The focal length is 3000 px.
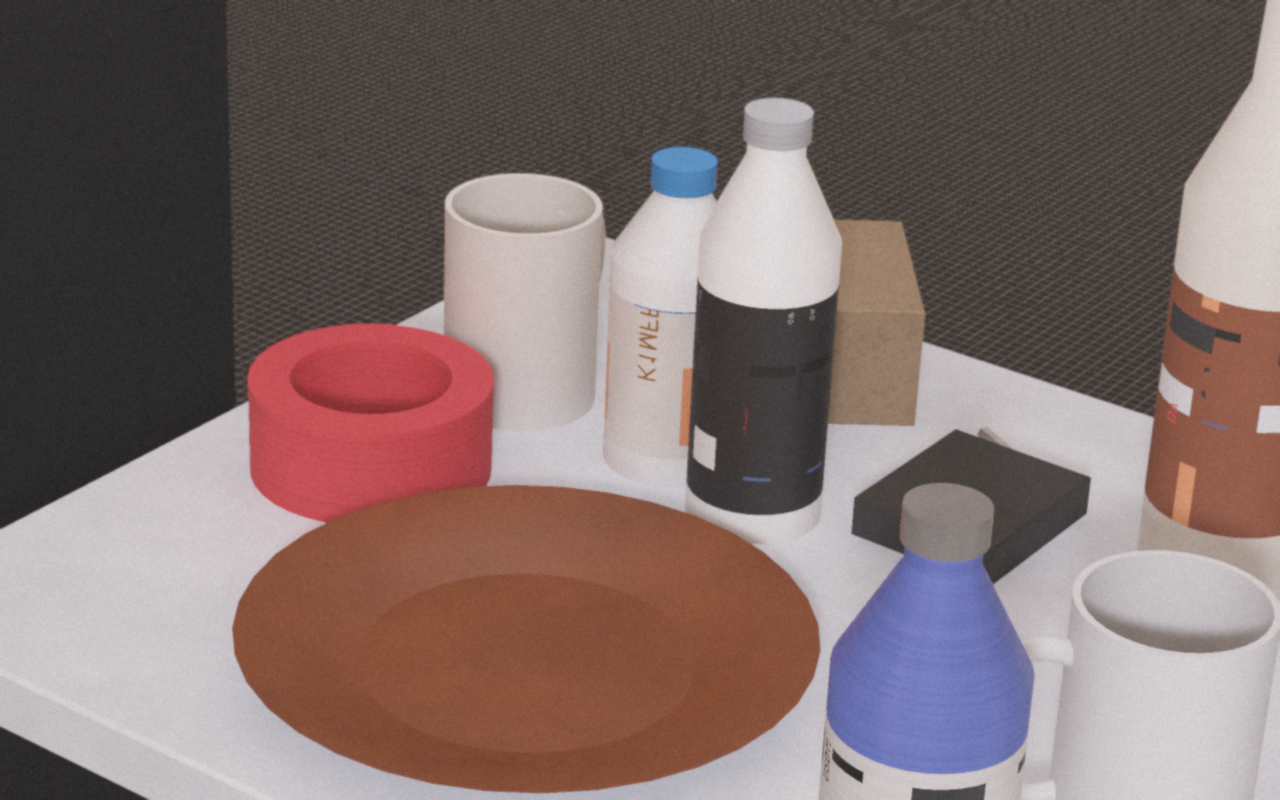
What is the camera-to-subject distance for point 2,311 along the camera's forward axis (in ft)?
5.65

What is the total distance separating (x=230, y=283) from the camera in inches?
74.20

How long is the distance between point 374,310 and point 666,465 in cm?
169.6

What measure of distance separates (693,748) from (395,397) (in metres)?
0.32

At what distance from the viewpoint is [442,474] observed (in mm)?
1377

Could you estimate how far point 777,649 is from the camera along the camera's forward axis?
1.26 metres

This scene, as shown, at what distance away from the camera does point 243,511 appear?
1383 mm

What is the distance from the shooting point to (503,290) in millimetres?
1431

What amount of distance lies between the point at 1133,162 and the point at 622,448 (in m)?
2.21

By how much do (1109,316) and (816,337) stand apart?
1.85m

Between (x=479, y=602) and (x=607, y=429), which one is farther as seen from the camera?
(x=607, y=429)

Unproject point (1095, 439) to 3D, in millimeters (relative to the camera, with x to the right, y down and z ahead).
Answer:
(225, 19, 1482)

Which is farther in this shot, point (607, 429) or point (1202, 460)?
point (607, 429)

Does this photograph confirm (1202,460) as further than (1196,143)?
No

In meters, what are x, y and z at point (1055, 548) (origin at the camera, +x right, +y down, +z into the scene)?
(0.191, 0.068, 1.383)

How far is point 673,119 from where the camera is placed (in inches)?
141.23

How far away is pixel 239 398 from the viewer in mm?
2895
